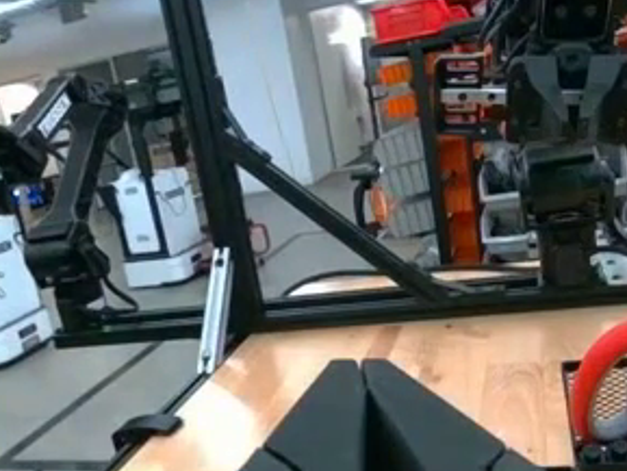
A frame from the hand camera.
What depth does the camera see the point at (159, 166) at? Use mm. Depth: 3969 millimeters.
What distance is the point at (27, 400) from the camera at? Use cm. About 312.2 centimeters.
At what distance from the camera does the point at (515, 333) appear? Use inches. Approximately 26.7 inches.
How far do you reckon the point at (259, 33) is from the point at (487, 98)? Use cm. Best guess: 485.3 centimeters.
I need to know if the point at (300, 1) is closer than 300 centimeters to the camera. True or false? False
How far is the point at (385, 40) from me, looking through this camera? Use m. Roughly 2.571 meters from the viewpoint.
